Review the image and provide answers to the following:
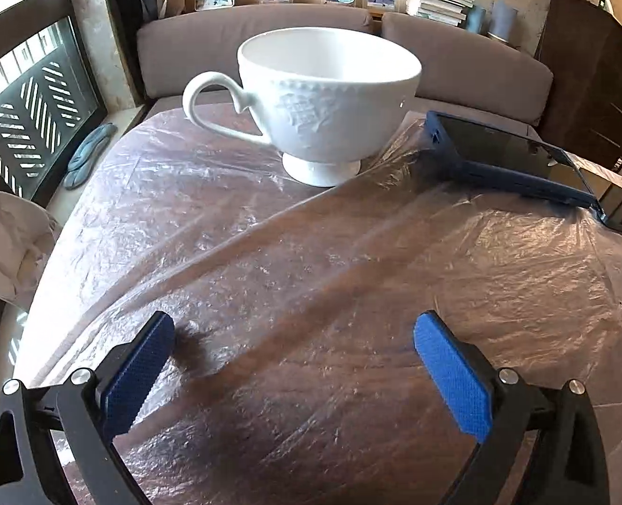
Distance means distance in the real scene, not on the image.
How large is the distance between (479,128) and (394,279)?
15.2 centimetres

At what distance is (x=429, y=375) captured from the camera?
0.107 meters

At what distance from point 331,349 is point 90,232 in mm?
148

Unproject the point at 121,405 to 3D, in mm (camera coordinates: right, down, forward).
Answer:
(-54, 45, 62)

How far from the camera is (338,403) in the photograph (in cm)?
10.1

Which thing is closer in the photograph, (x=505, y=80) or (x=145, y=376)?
(x=145, y=376)

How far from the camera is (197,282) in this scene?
125 mm

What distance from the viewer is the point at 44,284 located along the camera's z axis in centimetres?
11.5

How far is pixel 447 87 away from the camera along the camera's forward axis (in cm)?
102.8

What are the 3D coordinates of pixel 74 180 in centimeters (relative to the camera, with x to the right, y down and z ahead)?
(-82.6, -24.2, 74.8)

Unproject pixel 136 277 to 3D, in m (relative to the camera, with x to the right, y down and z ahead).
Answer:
(-0.085, 0.013, 0.124)

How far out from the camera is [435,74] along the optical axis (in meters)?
0.989

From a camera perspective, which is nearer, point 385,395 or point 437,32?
point 385,395

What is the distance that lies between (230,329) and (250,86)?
0.102 meters

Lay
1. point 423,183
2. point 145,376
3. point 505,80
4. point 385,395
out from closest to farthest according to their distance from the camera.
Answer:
point 145,376 → point 385,395 → point 423,183 → point 505,80

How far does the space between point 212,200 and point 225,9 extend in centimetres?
112.9

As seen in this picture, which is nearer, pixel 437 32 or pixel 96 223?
pixel 96 223

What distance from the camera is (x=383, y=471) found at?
0.281 ft

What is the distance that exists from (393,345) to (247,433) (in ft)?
0.223

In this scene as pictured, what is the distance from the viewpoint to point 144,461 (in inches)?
3.13

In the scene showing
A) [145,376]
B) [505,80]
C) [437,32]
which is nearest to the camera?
[145,376]

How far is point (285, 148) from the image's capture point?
12.7cm

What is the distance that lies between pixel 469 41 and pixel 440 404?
136.0 centimetres
